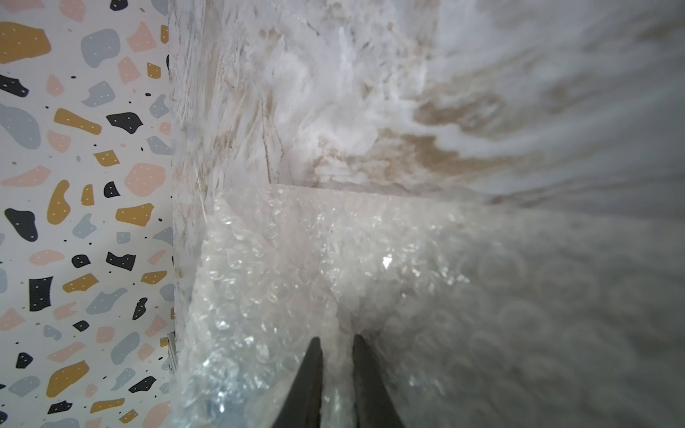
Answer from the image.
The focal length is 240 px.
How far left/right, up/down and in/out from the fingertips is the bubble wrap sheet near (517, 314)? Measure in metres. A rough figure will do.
0.04 m right, 0.04 m up and 0.02 m back.
